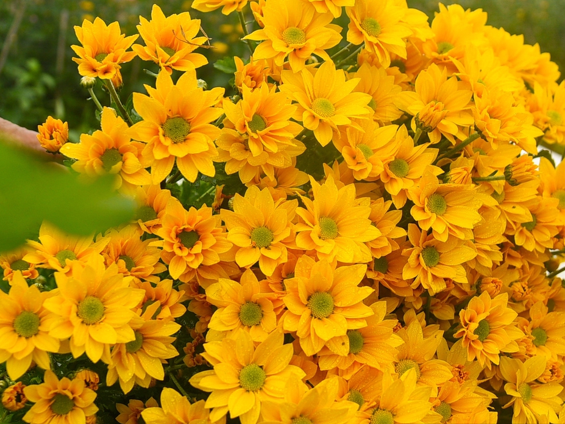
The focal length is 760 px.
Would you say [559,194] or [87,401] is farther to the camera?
[559,194]

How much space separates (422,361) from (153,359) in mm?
408

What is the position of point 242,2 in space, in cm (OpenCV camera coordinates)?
(-6, -34, 120)

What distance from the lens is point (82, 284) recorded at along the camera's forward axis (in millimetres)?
1005

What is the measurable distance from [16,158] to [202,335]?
3.31 ft

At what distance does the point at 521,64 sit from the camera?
1478 millimetres

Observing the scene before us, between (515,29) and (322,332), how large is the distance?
545 centimetres

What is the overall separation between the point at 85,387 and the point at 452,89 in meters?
0.73

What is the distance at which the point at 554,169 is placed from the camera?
1377 mm

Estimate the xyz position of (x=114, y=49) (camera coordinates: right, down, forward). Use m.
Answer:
(-0.26, -0.25, 1.16)

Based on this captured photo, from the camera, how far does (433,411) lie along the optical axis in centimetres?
115

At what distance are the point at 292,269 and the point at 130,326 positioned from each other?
0.26 metres

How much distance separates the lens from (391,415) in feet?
3.57

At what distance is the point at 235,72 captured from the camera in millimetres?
1158

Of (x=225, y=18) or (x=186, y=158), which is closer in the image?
(x=186, y=158)

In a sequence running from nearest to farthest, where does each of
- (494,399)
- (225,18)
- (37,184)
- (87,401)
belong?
(37,184) → (87,401) → (494,399) → (225,18)

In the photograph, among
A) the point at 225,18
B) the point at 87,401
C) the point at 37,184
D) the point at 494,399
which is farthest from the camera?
the point at 225,18

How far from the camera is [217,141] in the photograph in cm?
111

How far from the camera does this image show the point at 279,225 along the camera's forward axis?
109cm

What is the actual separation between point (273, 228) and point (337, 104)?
8.1 inches

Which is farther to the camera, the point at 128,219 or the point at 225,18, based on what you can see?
the point at 225,18

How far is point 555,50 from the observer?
619 centimetres

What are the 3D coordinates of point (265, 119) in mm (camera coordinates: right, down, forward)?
(-25, -136, 1101)
